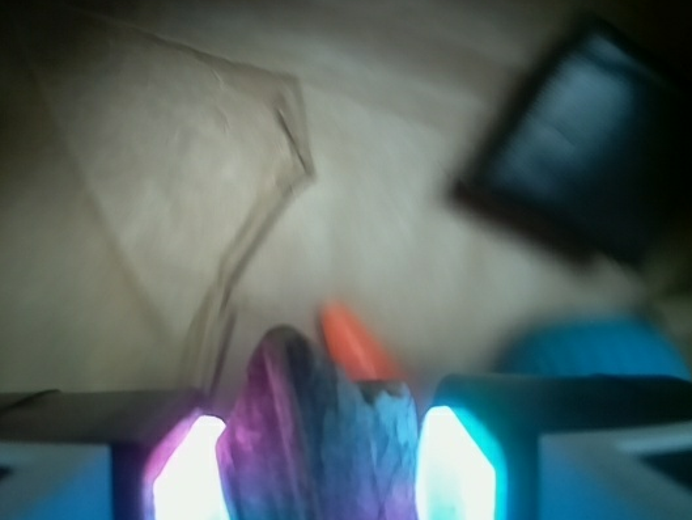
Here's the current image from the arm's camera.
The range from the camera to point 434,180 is one hundred twenty-eight millimetres.
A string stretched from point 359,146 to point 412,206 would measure twenty-three millimetres.
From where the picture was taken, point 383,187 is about one hundred twenty-seven millimetres away.
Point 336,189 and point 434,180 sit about twenty-nine millimetres from each other.
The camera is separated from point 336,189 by one hundred twenty-five millimetres.
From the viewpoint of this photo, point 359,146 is one hundred twenty-six millimetres away.
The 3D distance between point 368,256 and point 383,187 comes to twenty millimetres.
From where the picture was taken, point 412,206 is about one hundred twenty-seven millimetres away.
